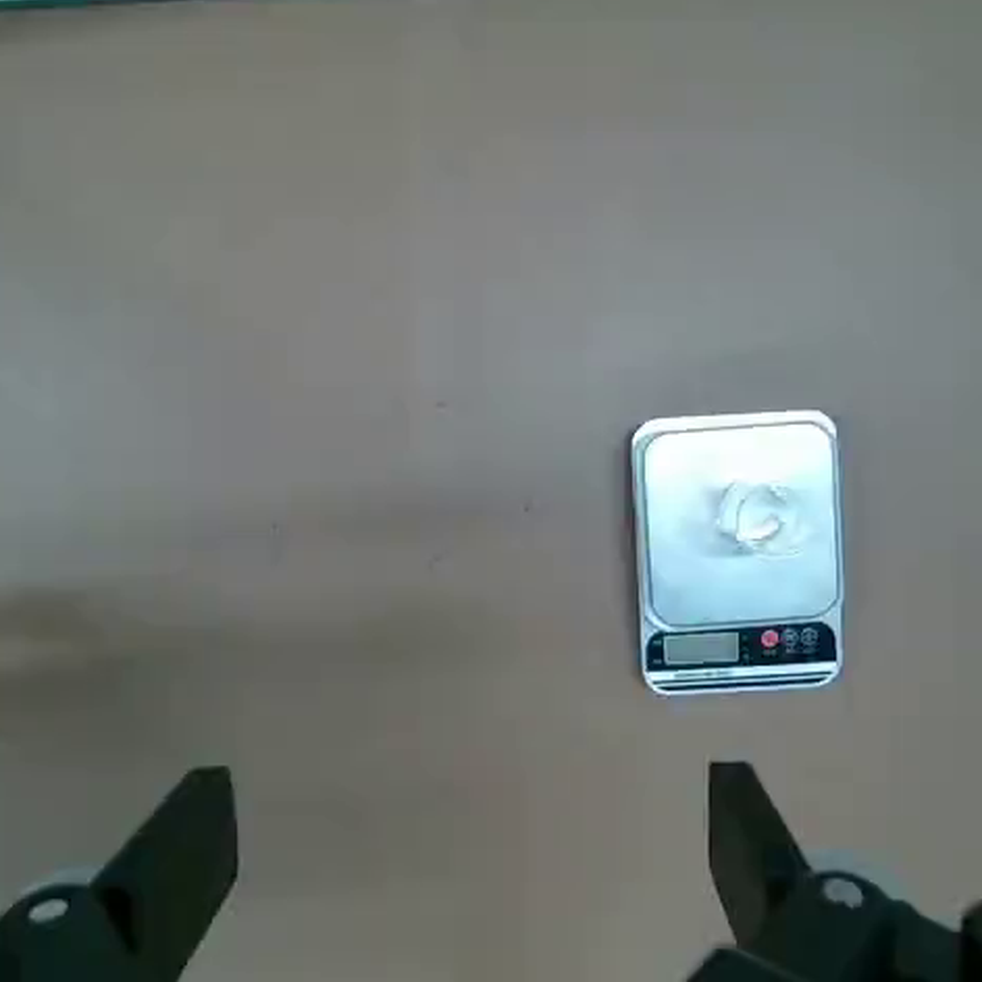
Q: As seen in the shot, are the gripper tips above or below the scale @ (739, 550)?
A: below
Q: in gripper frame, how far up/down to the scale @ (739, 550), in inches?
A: down by 1.5 inches
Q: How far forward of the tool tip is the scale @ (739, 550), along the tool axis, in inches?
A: 16.2 inches
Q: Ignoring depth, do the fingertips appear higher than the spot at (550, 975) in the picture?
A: yes
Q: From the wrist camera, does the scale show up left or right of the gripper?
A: right
